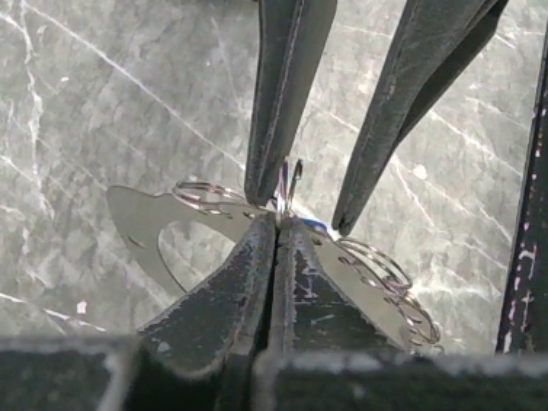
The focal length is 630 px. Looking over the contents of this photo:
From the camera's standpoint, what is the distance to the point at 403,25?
128 millimetres

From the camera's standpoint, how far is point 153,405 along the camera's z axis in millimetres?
41

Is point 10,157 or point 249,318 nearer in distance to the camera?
point 249,318

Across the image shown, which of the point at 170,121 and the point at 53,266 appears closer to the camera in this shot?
the point at 53,266

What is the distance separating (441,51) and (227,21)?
0.398 metres

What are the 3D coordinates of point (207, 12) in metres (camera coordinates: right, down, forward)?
(-0.054, -0.158, 0.504)

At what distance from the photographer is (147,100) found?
46.8 centimetres

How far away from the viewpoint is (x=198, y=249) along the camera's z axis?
420 millimetres

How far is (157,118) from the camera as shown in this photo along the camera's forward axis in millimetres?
462

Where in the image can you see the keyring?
(157, 221)

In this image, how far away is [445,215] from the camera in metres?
0.432

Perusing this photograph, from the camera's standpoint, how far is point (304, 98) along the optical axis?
0.149 metres

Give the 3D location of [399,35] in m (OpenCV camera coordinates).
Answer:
(0.026, -0.036, 0.129)

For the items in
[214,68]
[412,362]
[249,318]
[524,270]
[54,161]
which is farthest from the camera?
[214,68]

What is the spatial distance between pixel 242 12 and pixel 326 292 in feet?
1.452

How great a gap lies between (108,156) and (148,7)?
0.139 metres

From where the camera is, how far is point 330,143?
455mm
